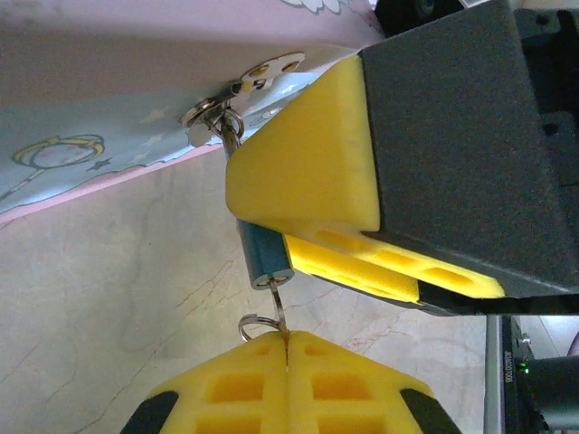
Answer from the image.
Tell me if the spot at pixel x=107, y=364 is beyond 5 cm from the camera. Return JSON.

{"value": true}

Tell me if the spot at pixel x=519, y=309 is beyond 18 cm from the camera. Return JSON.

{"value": false}

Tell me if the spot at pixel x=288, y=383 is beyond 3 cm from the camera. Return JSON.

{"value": true}

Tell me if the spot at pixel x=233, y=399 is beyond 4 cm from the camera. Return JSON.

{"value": true}

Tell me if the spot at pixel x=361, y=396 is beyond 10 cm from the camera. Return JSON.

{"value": false}

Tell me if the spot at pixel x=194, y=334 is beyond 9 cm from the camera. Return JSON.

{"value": true}

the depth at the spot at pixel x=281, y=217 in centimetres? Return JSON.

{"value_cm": 7.0}

